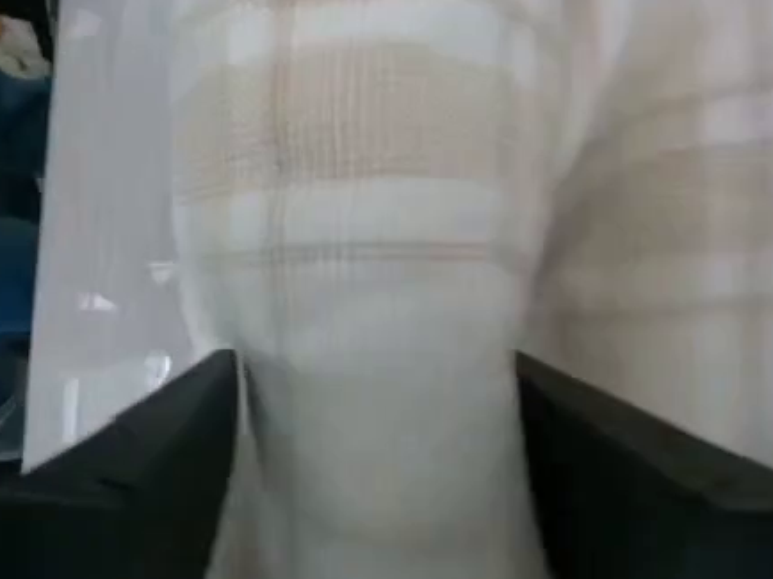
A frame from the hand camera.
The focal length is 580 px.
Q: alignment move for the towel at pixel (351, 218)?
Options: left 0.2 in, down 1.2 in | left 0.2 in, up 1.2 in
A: left 0.2 in, up 1.2 in
